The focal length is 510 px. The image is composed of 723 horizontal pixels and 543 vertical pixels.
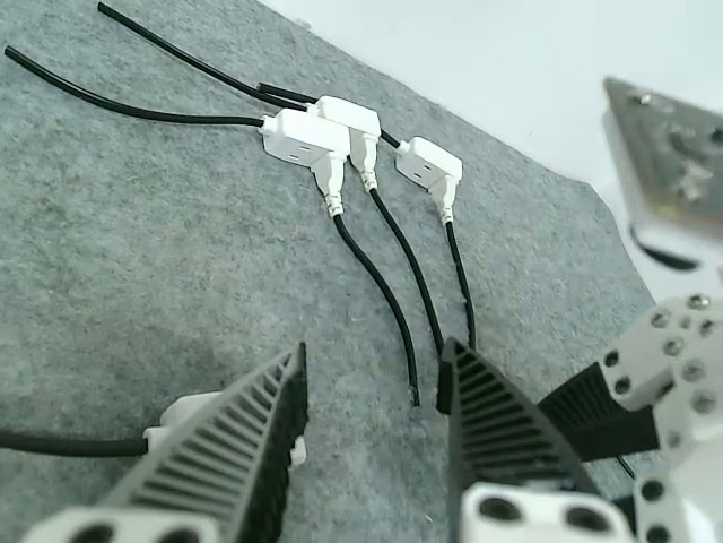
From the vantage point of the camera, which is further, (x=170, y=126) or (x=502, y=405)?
(x=170, y=126)

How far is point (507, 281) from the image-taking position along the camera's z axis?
434 mm

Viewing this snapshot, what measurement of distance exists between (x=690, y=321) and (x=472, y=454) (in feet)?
0.28

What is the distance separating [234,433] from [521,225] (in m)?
0.47

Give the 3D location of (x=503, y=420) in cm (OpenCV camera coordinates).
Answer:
(2.7, 2.7, 9.6)

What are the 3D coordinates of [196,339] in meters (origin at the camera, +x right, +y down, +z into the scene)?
(-0.070, 0.028, 0.218)

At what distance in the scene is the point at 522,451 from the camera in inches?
3.45

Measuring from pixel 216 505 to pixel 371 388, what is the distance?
19.4 cm

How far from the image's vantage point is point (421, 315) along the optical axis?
0.33 meters

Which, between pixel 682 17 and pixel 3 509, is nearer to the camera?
pixel 3 509

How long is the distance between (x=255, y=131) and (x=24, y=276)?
174mm

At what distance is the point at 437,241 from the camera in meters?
0.39

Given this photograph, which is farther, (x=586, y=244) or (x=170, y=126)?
(x=586, y=244)

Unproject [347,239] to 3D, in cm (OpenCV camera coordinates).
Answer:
(-0.7, -2.2, 31.8)

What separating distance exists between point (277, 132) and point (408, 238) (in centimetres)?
12.1

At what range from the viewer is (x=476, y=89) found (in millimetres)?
557

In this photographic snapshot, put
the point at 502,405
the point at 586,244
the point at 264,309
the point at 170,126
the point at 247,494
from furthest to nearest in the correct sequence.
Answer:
the point at 586,244, the point at 170,126, the point at 264,309, the point at 502,405, the point at 247,494

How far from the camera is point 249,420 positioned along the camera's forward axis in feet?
0.31

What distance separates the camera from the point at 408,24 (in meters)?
0.48

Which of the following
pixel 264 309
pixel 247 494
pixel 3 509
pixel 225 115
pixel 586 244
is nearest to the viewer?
pixel 247 494

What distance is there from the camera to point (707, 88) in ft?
2.08

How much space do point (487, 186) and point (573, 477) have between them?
1.534 feet

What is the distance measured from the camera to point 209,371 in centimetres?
21.4
